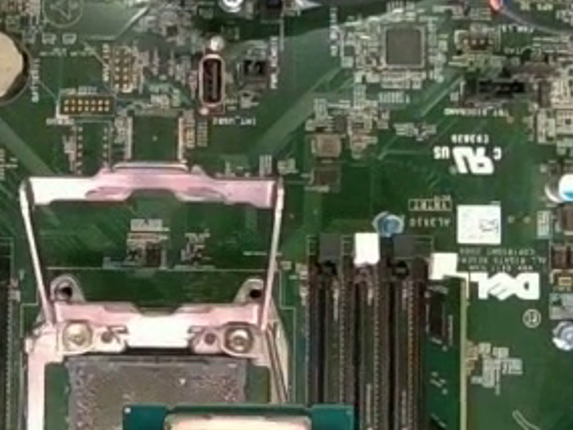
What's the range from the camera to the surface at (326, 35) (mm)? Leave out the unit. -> 241
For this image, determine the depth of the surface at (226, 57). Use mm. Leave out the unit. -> 237
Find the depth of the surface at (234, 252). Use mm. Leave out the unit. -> 236
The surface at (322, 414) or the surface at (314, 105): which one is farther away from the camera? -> surface at (314, 105)
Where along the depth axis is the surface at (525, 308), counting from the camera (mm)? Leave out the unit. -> 246
